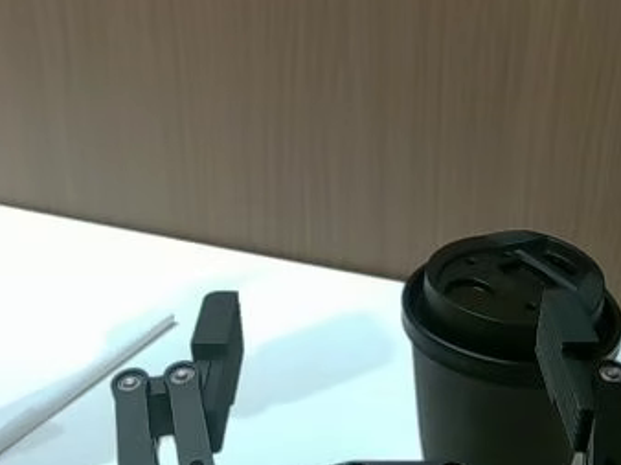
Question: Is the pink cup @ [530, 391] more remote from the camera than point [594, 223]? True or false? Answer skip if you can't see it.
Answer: skip

Question: Locate the cup and estimate the distance from the camera (m). Answer skip if you can't see it.
Answer: [498, 340], 0.27 m

